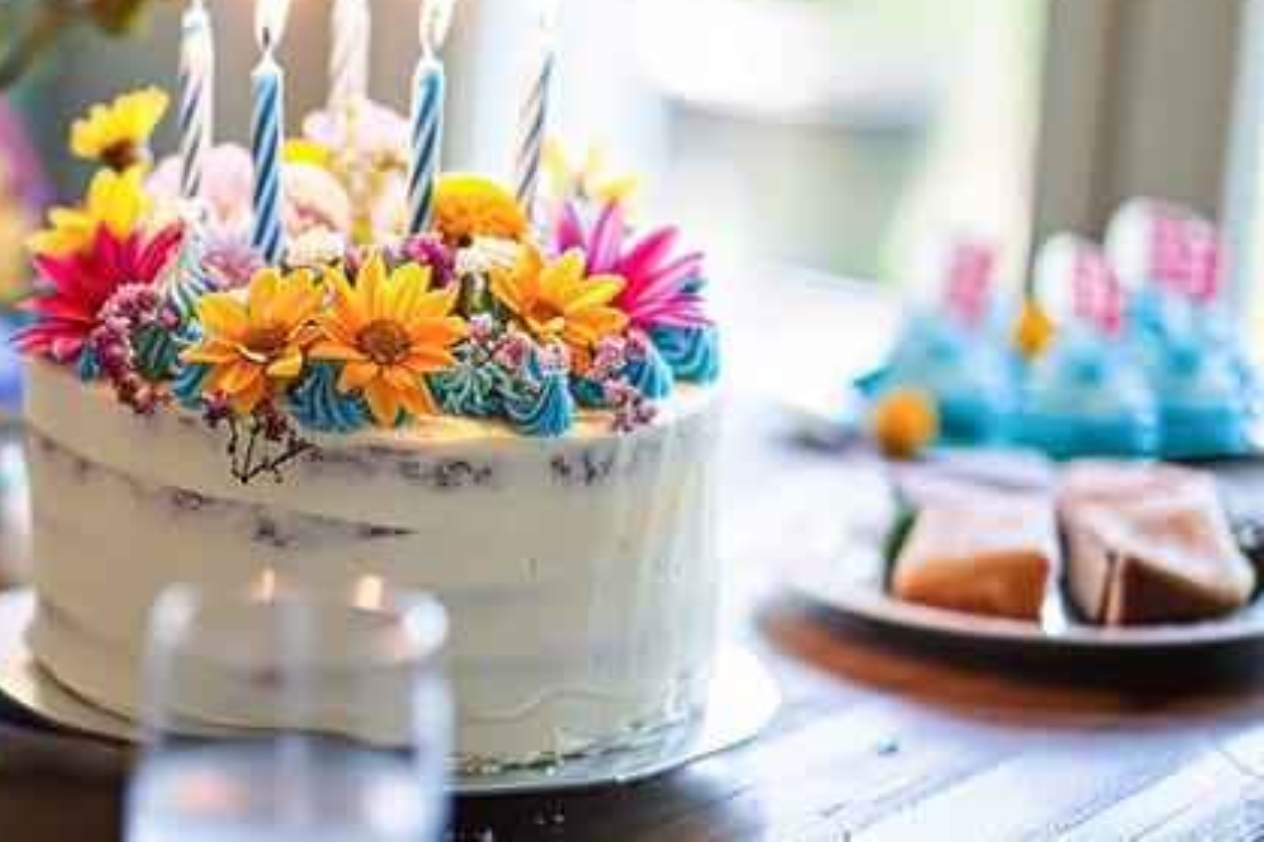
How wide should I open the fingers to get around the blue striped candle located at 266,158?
8 mm

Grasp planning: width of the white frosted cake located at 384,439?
182 mm

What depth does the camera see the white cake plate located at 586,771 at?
1051 mm

